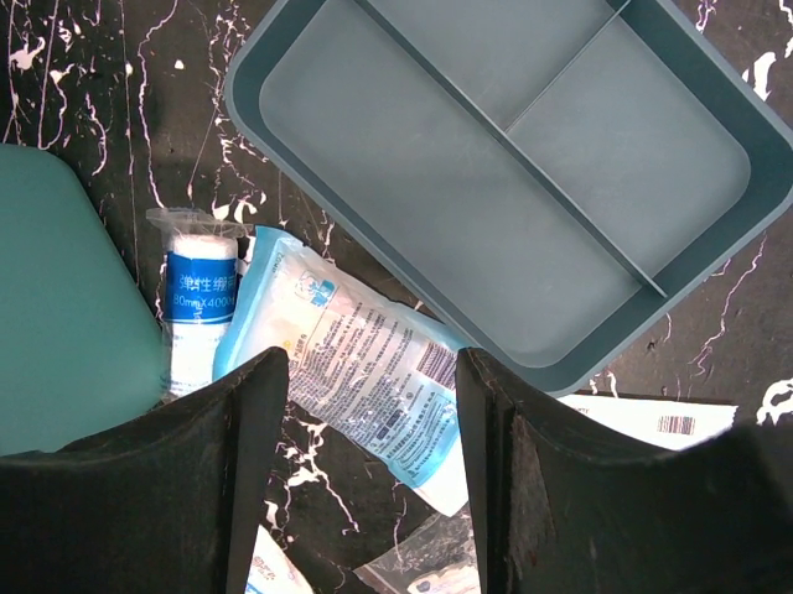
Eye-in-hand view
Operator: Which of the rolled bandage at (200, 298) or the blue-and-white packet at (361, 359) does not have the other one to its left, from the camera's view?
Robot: the rolled bandage
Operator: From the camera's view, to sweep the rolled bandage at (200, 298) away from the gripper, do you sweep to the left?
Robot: yes
